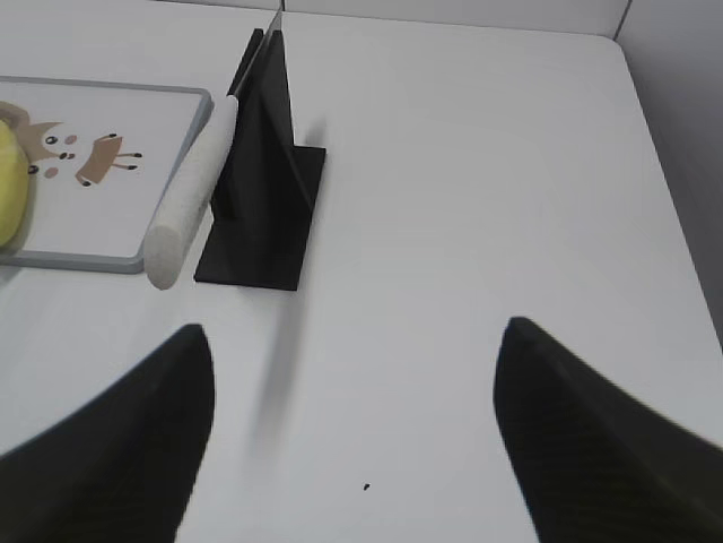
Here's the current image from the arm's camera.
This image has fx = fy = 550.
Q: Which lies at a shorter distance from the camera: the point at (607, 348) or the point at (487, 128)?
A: the point at (607, 348)
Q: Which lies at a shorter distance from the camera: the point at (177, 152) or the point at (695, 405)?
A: the point at (695, 405)
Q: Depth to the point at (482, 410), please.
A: 0.361 m
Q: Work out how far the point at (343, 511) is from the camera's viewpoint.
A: 0.323 m
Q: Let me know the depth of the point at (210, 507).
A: 0.323 m
